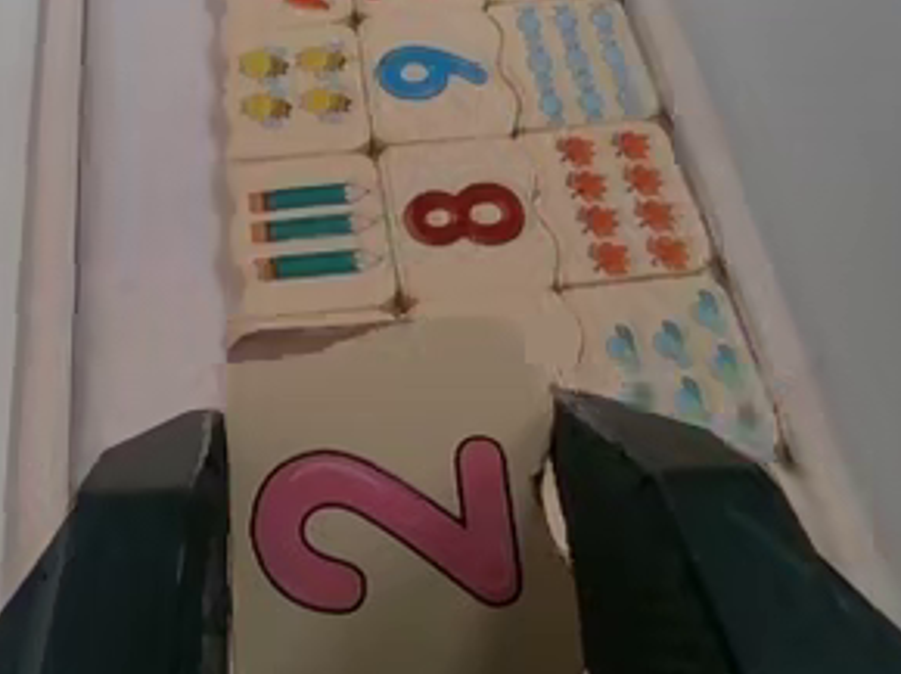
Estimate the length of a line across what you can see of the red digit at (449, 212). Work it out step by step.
Actual span: about 2.1 cm
Opposite edges: (405, 212), (523, 212)
Span in pixels = 523 - 405 = 118 px
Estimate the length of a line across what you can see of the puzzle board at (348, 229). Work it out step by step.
Actual span: about 13.0 cm
Opposite edges: (28, 219), (758, 243)
Span in pixels = sqrt((758 - 28)^2 + (243 - 219)^2) = 730 px
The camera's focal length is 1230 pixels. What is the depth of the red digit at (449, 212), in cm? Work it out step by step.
Distance = focal length * actual span / span in pixels = 1230 * 2.1 / 118 = 21.9 cm
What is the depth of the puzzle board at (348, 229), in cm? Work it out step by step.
Distance = focal length * actual span / span in pixels = 1230 * 13.0 / 730 = 21.9 cm
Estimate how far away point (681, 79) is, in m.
0.24
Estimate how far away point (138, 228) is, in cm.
22.2
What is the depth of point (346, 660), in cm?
9.3
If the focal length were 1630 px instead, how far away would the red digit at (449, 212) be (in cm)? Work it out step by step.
Distance = focal length * actual span / span in pixels = 1630 * 2.1 / 118 = 29.0 cm
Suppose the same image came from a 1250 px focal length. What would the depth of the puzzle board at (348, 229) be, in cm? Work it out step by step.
Distance = focal length * actual span / span in pixels = 1250 * 13.0 / 730 = 22.3 cm
